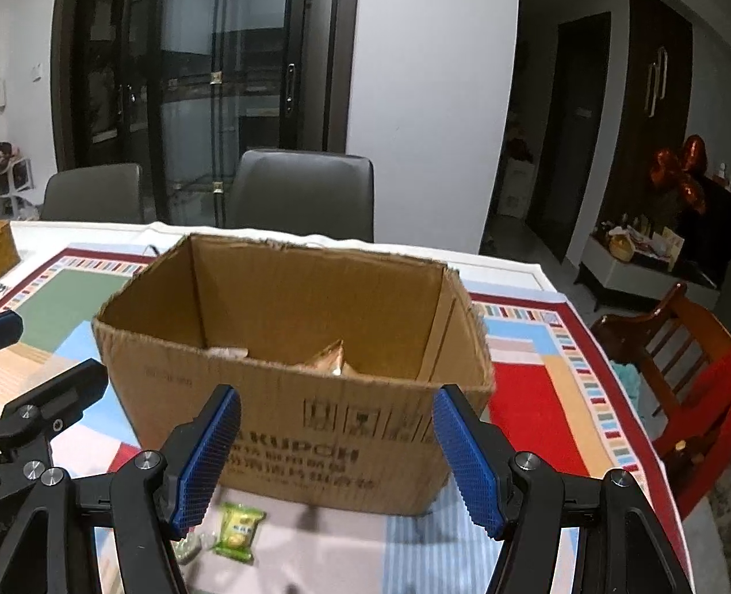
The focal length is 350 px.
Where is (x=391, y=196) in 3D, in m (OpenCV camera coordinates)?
(0.107, -0.390, 1.349)

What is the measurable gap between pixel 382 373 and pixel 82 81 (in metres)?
2.154

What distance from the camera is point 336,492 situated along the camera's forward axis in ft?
0.719

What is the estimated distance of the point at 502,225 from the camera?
10.278 feet

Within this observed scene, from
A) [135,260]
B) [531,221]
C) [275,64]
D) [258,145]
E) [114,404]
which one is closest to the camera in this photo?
[114,404]

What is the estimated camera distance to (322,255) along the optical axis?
0.288 meters

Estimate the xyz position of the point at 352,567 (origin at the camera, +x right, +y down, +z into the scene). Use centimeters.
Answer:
(-0.5, 19.5, 20.2)

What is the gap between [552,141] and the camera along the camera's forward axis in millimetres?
2761

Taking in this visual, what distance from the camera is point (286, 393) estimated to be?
0.167 m

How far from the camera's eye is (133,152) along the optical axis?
1.402 m

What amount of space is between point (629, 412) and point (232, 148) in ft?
5.233

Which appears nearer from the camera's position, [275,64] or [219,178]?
[275,64]

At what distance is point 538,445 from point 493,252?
7.916ft

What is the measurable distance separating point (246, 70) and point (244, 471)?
1.490 m

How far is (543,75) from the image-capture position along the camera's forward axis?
2646 millimetres

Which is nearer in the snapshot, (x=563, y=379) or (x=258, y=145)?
(x=563, y=379)

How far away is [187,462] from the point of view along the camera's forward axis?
74 mm

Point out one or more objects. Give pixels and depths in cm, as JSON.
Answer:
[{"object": "green snack packet", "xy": [240, 525], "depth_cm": 20.7}]
